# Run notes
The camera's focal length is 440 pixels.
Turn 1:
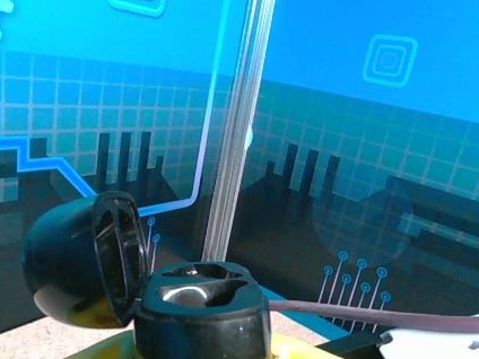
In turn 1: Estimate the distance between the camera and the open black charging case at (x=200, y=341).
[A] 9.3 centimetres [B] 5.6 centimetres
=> [B]
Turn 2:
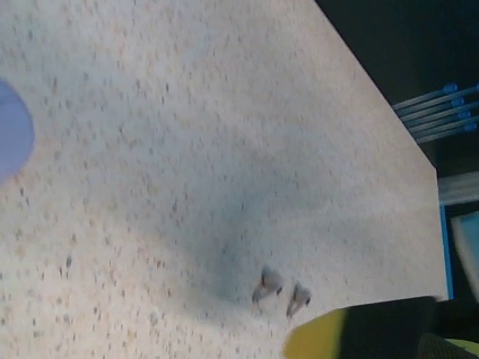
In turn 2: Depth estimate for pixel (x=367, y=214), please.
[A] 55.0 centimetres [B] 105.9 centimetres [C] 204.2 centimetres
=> [A]
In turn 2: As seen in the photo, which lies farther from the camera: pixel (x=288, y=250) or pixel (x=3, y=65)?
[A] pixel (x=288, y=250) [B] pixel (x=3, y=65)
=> [A]
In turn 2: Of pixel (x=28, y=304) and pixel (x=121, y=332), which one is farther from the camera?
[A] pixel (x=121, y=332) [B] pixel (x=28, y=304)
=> [A]
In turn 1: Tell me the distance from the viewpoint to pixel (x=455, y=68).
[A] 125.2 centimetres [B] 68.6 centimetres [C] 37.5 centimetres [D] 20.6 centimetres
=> [B]
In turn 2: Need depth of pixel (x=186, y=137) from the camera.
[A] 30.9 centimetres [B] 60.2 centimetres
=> [A]
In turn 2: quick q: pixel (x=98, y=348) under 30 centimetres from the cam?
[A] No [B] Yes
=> [B]
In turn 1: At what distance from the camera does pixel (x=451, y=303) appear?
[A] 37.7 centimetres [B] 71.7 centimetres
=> [B]
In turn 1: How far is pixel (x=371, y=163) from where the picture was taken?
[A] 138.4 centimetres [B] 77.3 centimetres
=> [B]
